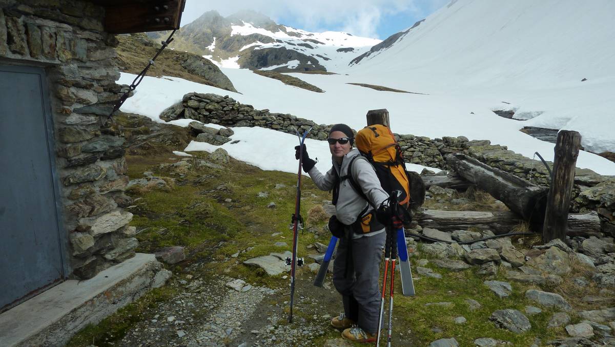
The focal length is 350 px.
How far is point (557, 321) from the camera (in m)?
4.723
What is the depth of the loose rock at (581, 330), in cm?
445.3
